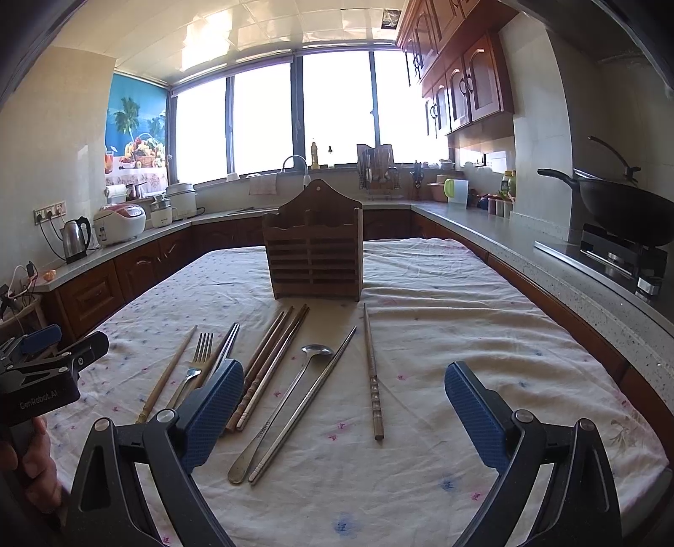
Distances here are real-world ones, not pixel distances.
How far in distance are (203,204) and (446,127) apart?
2016mm

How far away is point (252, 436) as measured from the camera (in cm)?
17.1

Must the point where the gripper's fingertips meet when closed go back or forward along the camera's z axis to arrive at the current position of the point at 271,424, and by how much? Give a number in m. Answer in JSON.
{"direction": "forward", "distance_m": 0.054}

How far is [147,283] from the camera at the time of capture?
109.6 centimetres

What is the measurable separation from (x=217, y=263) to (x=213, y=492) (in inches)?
24.05

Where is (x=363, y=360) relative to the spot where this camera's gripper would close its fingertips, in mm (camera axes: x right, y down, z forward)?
(21, 37, 132)

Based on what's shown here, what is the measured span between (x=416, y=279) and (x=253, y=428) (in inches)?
14.61

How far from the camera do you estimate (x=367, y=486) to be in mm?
131

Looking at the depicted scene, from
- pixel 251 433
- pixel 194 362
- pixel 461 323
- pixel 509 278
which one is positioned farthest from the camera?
pixel 509 278

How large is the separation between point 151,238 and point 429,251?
4.477ft

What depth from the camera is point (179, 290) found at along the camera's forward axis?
1.527 ft

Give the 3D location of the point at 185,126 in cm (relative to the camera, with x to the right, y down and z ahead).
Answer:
(-154.9, -160.8, 183.8)

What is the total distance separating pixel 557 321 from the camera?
0.29m

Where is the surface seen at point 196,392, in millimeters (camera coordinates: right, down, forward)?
(-53, 38, 79)

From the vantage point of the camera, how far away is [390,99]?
1748mm

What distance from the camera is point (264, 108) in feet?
5.98

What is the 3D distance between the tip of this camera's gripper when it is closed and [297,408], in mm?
99

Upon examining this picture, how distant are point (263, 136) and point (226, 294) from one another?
2.08m

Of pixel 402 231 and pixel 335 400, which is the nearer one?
pixel 335 400

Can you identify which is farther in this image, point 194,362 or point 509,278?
point 509,278

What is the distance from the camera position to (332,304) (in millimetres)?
383

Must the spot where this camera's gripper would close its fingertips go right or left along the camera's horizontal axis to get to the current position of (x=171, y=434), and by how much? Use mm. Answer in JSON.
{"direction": "left", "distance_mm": 54}

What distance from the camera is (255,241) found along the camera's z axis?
152.2cm

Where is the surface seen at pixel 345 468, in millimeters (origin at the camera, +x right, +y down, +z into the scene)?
(2, 122, 146)

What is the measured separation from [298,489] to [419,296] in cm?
32.7

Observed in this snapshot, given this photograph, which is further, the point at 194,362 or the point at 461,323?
the point at 461,323

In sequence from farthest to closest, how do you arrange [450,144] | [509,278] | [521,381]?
[450,144] > [509,278] > [521,381]
